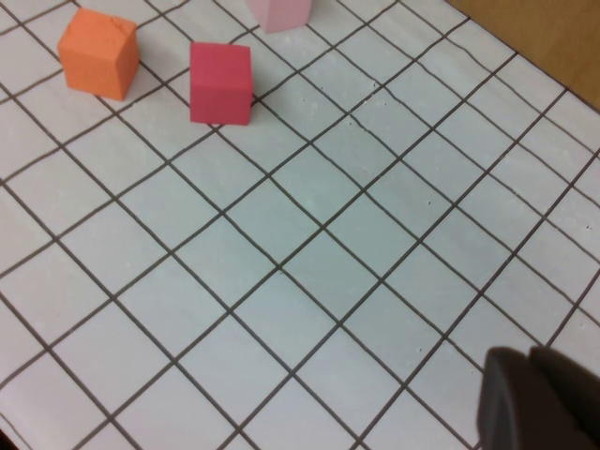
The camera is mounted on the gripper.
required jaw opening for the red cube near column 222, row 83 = 0.04 metres.
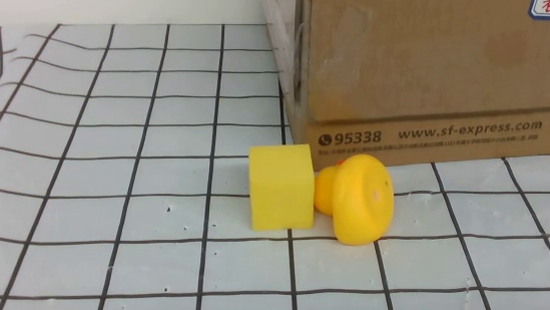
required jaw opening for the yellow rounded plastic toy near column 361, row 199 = 0.04 metres.
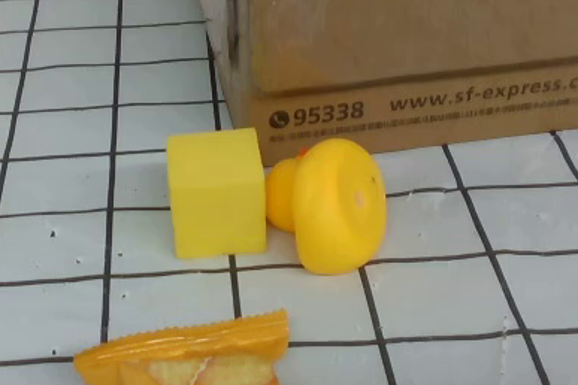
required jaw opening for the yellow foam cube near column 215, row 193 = 0.04 metres.
